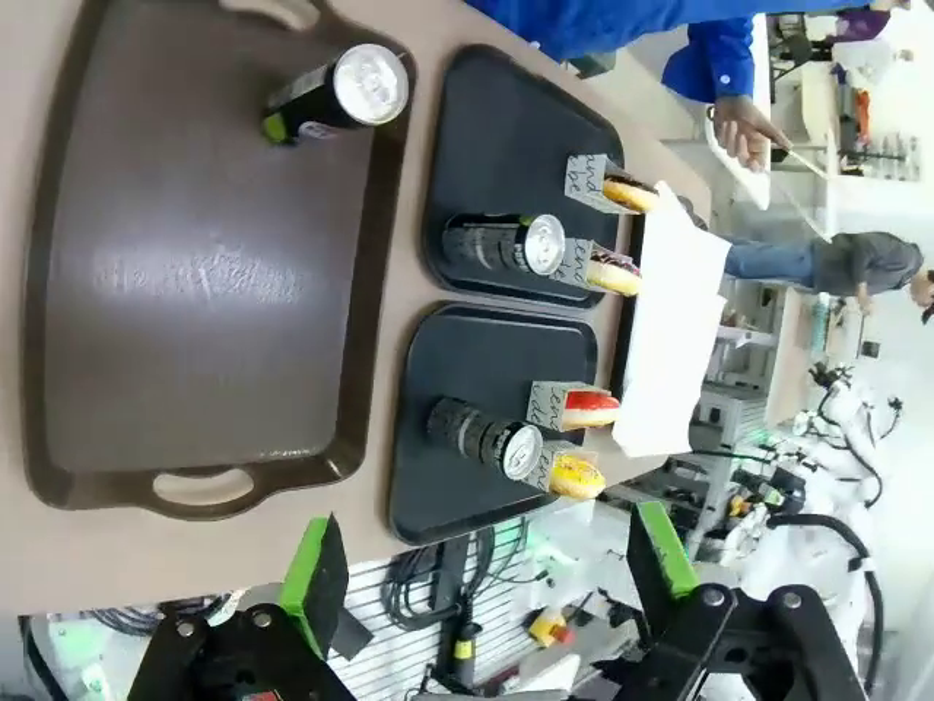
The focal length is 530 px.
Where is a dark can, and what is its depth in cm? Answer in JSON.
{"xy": [507, 446], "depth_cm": 45.6}
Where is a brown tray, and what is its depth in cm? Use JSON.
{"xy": [206, 273], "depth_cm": 35.4}
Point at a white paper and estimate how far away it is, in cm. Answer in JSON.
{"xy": [679, 305], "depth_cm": 82.5}
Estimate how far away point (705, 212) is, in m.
0.967
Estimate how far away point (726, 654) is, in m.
0.086
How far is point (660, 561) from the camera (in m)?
0.105
